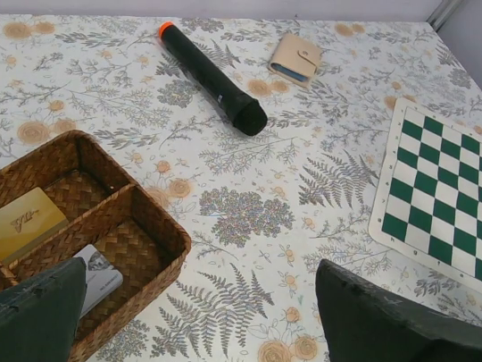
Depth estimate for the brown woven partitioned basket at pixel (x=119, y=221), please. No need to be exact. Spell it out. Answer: forty-five centimetres
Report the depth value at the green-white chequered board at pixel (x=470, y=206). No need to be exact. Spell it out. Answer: sixty-one centimetres
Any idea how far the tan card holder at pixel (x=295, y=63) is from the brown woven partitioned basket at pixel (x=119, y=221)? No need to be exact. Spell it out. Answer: forty-three centimetres
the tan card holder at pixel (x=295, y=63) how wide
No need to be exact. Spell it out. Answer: eight centimetres
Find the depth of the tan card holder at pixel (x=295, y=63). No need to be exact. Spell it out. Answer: sixty-six centimetres
